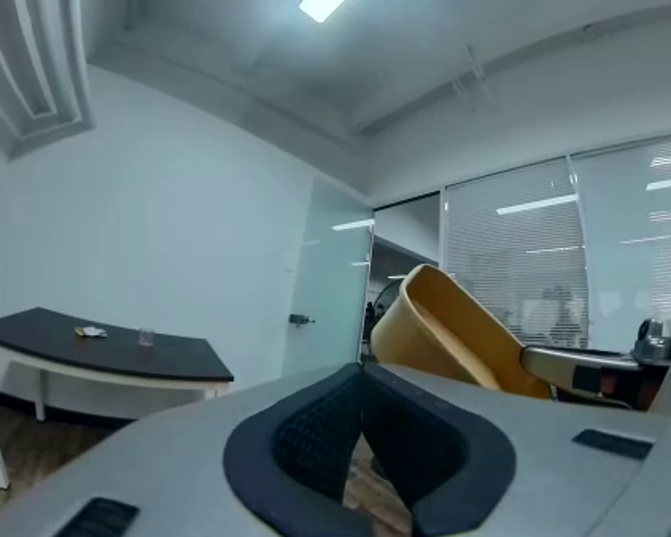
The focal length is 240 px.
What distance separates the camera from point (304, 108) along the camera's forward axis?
262.3cm

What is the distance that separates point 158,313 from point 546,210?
3156 millimetres

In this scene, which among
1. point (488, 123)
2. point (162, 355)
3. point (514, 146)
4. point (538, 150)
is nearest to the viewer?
point (162, 355)

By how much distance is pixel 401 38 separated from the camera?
1765 millimetres

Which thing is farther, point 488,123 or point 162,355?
point 488,123

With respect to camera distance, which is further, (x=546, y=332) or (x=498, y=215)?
(x=498, y=215)

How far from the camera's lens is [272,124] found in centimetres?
239.6

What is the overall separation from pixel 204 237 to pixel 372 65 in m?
2.534

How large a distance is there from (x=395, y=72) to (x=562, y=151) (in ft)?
6.506

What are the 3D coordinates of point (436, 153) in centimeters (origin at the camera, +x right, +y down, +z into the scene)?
(114.9, -132.8, 242.8)

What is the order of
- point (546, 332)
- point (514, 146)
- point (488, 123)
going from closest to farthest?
point (546, 332)
point (514, 146)
point (488, 123)

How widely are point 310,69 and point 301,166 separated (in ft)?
4.130

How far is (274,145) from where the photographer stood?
2.253 metres

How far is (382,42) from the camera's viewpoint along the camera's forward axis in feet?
6.060

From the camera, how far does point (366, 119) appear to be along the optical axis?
2.814 meters

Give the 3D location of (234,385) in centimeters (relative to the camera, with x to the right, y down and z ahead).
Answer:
(-88.2, 101.5, 195.0)

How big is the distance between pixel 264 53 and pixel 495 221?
303.1 centimetres

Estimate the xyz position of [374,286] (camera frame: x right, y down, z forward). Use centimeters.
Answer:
(55.8, 26.9, 343.5)

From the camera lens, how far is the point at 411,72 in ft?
7.117

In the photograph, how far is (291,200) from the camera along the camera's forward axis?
2365 mm

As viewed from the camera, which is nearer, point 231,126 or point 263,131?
point 231,126

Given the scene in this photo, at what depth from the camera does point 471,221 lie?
2.002 m

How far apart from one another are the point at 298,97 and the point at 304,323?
2.640 m
